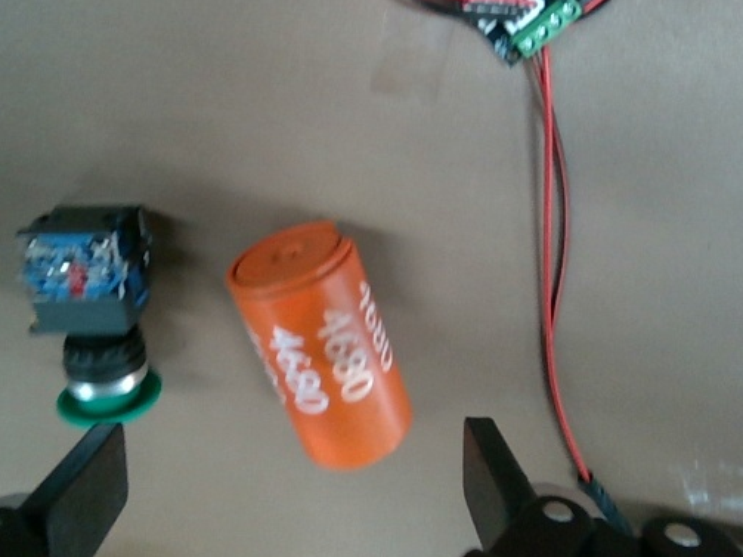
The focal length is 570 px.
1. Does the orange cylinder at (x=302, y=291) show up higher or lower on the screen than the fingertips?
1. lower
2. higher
2.
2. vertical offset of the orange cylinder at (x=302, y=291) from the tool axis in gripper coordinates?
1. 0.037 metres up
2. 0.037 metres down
1.
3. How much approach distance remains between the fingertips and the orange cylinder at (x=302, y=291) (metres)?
0.021 metres
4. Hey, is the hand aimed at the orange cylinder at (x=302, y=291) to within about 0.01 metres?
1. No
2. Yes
1.
